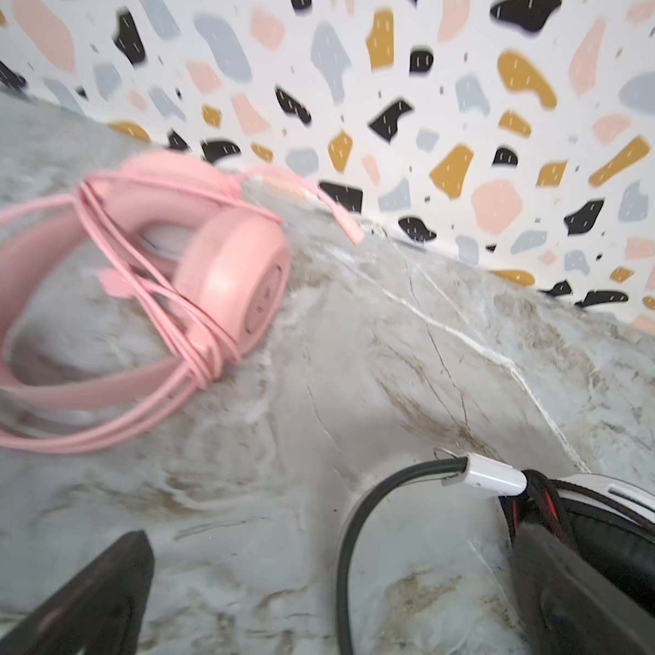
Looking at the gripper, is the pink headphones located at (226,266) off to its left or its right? For alignment with the pink headphones located at (226,266), the direction of travel is left.
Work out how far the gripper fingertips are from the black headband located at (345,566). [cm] The straight-line distance between the gripper tips and the black headband located at (345,566) is 15.7 cm.
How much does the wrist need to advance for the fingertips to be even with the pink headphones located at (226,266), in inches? The gripper's remaining advance to be level with the pink headphones located at (226,266) is 6.2 in.
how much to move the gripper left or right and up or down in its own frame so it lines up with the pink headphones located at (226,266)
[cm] The sideways and vertical offset from the gripper's axis to the pink headphones located at (226,266) is 6.3 cm to the left and 2.7 cm up.
